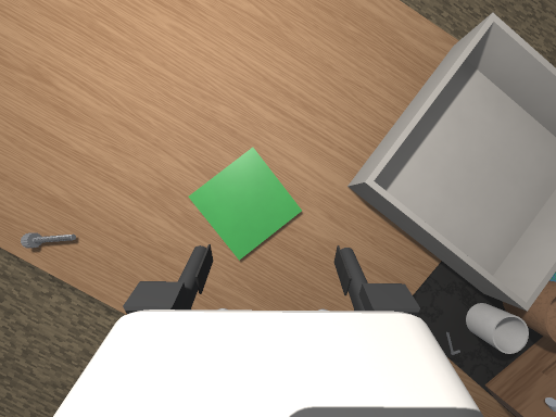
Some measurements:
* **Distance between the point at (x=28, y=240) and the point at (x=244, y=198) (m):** 0.27
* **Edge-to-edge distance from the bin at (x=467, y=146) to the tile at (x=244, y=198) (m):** 0.07
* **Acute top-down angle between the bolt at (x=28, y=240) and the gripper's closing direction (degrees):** 5
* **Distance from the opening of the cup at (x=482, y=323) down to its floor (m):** 0.04
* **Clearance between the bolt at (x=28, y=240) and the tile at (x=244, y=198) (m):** 0.15
